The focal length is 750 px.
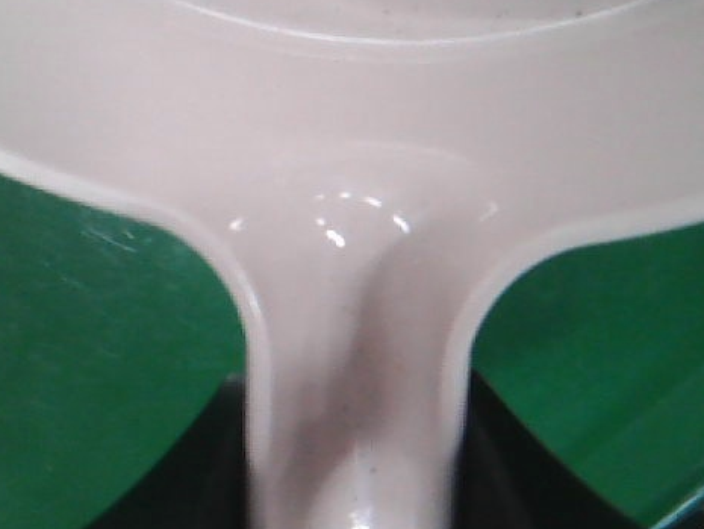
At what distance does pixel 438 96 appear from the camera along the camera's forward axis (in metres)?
0.124

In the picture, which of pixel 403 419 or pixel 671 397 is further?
pixel 671 397

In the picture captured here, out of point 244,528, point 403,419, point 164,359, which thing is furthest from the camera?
point 164,359

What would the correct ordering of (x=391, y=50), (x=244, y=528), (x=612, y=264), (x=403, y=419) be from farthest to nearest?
(x=612, y=264)
(x=391, y=50)
(x=403, y=419)
(x=244, y=528)

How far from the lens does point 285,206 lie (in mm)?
116

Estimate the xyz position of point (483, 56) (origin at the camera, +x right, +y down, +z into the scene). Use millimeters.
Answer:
(23, -36, 129)

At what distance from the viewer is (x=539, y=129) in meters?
0.117

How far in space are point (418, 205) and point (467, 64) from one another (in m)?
0.038

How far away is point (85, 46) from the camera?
12.0cm

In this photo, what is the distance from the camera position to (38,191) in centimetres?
18.9

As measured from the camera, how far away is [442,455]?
9.9cm

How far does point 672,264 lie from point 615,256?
0.050 ft

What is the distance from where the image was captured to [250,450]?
0.339ft

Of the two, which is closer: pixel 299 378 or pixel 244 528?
pixel 244 528

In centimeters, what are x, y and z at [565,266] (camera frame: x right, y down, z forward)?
(5.2, 0.0, 18.5)

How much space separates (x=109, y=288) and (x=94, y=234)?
0.056 ft

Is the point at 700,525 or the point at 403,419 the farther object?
the point at 700,525

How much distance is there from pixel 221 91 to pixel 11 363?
0.429ft

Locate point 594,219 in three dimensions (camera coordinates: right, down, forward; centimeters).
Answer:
(3.7, -0.7, 11.6)

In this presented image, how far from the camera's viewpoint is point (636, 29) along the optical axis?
0.393ft

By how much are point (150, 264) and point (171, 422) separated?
55mm

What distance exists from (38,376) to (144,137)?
13.0 cm

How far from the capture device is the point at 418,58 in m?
0.149
